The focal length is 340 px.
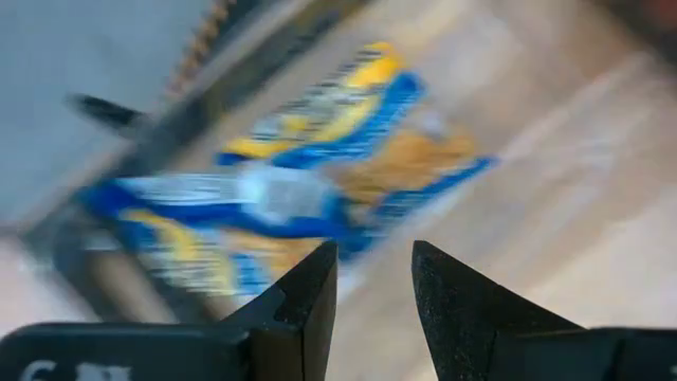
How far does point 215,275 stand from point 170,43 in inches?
7.11

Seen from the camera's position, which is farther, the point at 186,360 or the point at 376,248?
the point at 376,248

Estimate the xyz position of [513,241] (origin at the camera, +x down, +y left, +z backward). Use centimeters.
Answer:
(3.5, -12.5, -24.7)

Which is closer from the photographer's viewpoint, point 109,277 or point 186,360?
point 186,360

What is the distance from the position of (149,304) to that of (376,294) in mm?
171

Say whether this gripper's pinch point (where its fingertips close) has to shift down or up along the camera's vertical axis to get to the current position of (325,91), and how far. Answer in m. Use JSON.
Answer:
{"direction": "up", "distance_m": 0.082}

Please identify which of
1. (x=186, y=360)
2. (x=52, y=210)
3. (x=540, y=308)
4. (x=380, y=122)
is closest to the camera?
(x=186, y=360)

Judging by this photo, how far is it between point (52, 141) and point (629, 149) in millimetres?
429

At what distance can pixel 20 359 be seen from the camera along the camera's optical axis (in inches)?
1.43

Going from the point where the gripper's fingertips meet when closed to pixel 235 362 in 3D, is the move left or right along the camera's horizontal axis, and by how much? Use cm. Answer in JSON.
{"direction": "left", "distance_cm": 2.1}

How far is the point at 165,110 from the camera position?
238 mm

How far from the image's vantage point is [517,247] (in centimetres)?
24.6

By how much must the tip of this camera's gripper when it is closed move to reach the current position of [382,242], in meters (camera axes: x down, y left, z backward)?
(0.017, -0.020, -0.143)

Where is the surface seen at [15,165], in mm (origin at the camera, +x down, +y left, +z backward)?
(-22, 253, -263)

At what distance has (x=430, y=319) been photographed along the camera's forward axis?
0.292 feet

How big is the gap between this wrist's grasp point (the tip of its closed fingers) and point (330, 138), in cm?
11.1

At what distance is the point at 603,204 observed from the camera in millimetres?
242

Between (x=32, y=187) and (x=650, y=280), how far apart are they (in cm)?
46.2

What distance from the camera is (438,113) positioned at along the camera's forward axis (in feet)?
0.818

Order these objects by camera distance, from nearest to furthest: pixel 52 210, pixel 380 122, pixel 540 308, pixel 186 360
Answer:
pixel 186 360
pixel 540 308
pixel 380 122
pixel 52 210

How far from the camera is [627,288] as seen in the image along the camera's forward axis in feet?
0.792

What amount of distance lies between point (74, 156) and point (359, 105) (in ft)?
0.722

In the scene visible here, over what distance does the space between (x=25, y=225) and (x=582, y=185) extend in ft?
1.310

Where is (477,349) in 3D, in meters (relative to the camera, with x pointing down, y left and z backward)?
(0.030, -0.026, -0.065)

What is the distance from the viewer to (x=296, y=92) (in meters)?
0.254

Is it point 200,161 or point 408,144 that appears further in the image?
point 200,161

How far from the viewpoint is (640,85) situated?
240 millimetres
